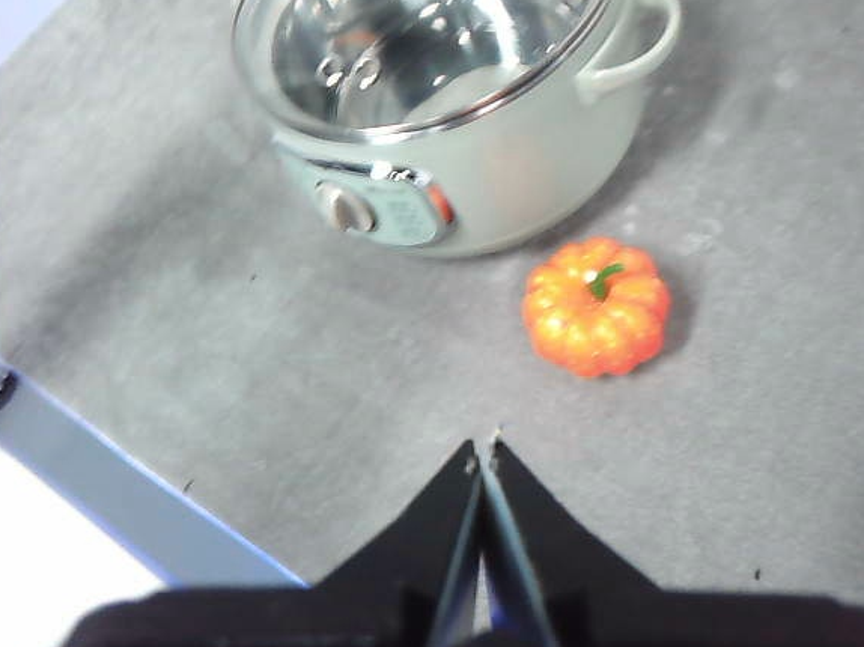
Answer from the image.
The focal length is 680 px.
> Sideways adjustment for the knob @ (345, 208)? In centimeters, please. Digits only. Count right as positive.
-8.0
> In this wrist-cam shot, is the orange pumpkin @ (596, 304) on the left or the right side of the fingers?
right
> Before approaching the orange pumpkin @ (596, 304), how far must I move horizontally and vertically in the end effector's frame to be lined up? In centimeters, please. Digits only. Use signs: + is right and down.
6.3, 5.2
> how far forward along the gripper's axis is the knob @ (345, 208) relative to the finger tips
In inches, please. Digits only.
11.1
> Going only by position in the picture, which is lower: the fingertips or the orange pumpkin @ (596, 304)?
the fingertips
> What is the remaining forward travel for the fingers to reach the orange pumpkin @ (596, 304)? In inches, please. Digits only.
9.3
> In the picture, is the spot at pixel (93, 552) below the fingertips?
yes
